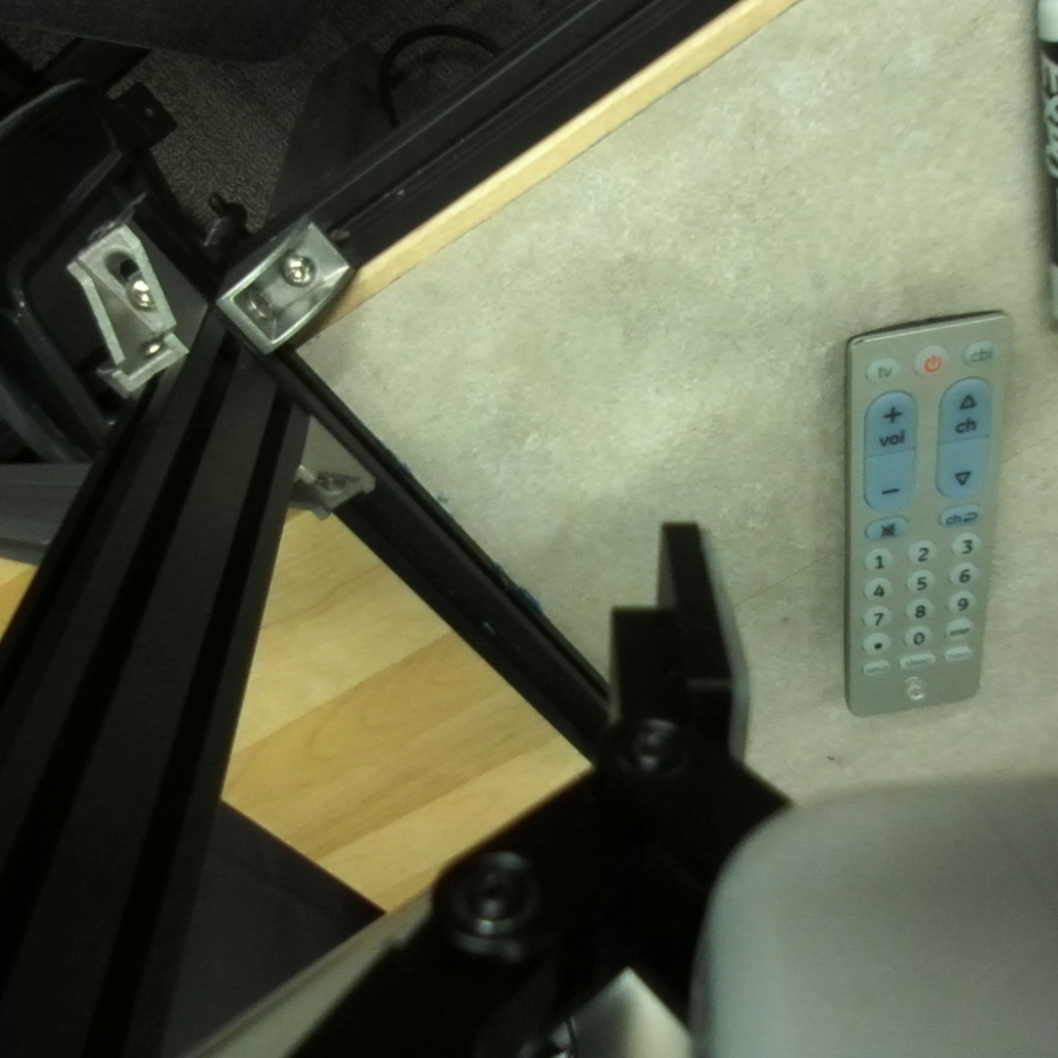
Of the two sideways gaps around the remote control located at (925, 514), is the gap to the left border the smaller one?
No
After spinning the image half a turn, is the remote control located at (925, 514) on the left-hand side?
Yes
